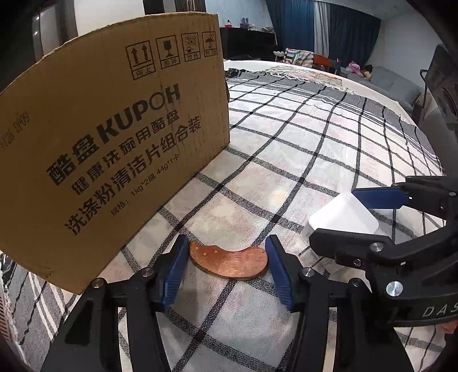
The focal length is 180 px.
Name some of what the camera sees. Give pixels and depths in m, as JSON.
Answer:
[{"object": "checked cloth", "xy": [300, 149], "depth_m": 0.193}, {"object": "copper-coloured curved plate", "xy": [229, 261], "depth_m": 0.109}, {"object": "cardboard box", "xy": [115, 137], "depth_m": 0.087}]

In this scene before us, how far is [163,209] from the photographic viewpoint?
15.3cm

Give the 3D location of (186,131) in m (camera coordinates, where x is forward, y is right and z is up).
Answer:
(0.136, -0.033, 0.052)

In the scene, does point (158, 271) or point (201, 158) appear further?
point (201, 158)

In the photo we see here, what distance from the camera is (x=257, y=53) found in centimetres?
302.3

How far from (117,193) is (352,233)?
0.488ft

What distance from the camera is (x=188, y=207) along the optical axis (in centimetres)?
15.3

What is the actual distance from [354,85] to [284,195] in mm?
659

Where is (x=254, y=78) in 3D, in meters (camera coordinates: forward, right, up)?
(0.417, 0.077, 0.329)

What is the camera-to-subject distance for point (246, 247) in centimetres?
12.5

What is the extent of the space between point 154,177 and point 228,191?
6.6 centimetres

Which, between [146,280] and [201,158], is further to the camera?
[201,158]

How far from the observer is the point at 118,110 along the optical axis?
0.080 meters

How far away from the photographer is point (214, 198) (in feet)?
0.514

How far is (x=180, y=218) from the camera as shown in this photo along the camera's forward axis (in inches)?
5.75

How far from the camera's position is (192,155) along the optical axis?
0.158 metres

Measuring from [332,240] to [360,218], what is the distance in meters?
0.045

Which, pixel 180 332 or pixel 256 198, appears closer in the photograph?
pixel 180 332
